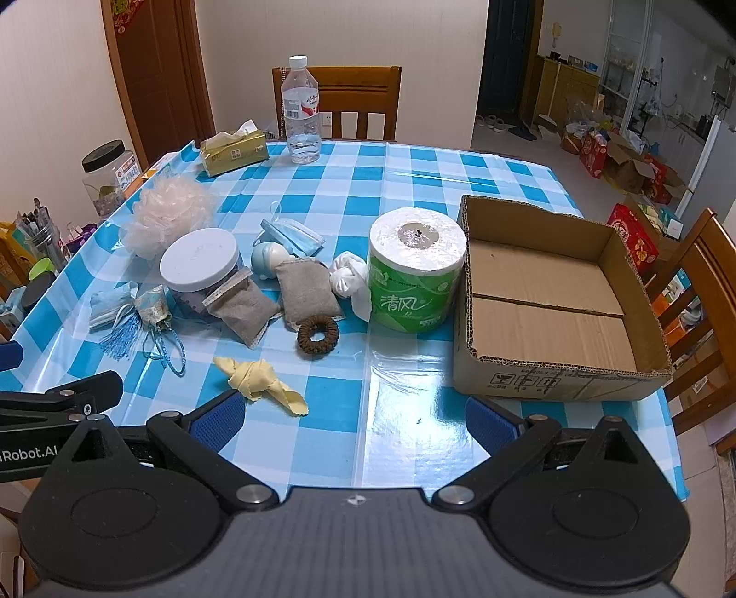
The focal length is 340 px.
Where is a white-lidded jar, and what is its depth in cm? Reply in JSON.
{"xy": [200, 260], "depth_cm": 34.8}
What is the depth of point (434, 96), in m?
1.763
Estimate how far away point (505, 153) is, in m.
2.378
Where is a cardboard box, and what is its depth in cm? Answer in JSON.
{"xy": [555, 318], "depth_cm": 36.5}
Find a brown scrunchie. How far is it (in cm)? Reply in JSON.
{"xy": [313, 324], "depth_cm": 36.1}
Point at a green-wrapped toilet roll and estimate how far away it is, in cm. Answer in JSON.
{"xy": [417, 245], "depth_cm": 31.5}
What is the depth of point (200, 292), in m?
0.342
